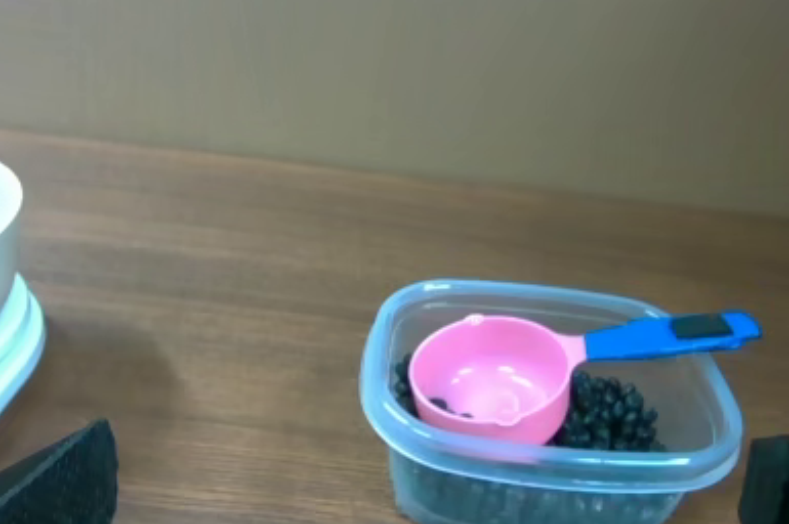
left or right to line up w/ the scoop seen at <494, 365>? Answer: right
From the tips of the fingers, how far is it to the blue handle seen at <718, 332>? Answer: 24.2 cm
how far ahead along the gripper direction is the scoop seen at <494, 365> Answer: 19.3 cm
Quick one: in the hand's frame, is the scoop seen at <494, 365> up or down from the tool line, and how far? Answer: down by 12.6 cm
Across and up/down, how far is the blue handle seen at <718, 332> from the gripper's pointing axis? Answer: right by 12.5 cm, then down by 10.0 cm
